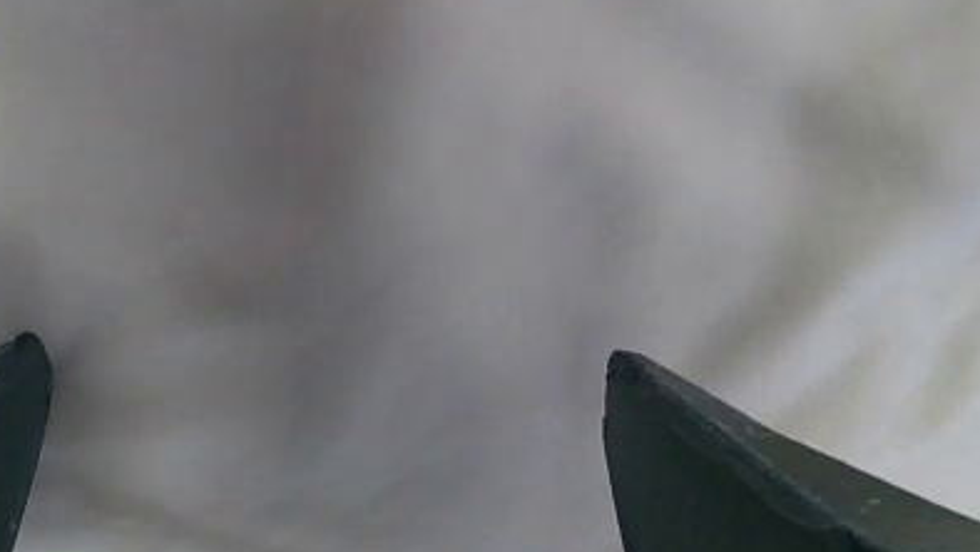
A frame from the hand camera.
[request] Does the hand's line of travel pass the cloth at pixel (349,41) at a distance of 15 mm or less? Reply YES or NO.
[reply] NO
[request] How far from the camera would you say the cloth at pixel (349,41) is?
[reply] 147 mm
